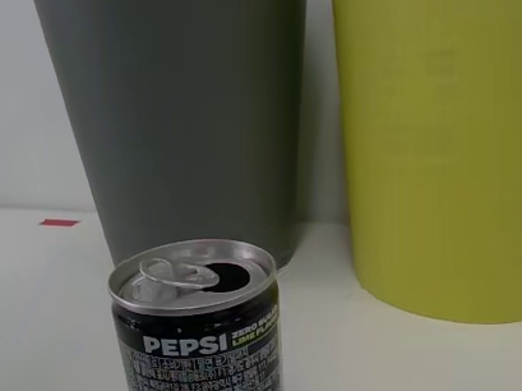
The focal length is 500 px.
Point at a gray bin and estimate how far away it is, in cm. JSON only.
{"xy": [179, 84], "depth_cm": 30.7}
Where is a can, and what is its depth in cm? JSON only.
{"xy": [199, 346], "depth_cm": 13.8}
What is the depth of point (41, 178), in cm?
59.9
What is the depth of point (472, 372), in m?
0.271
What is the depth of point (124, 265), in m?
0.162
